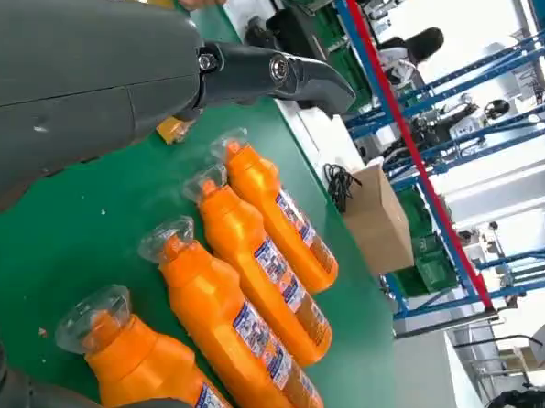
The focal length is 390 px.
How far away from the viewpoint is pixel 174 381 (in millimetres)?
283

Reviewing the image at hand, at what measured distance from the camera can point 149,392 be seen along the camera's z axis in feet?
0.880

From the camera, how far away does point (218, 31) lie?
73.5cm

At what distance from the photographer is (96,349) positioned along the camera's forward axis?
0.863 feet

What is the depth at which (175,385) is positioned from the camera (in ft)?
0.925

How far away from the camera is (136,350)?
0.894 ft

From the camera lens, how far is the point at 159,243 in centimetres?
35.9

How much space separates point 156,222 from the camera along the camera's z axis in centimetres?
41.6
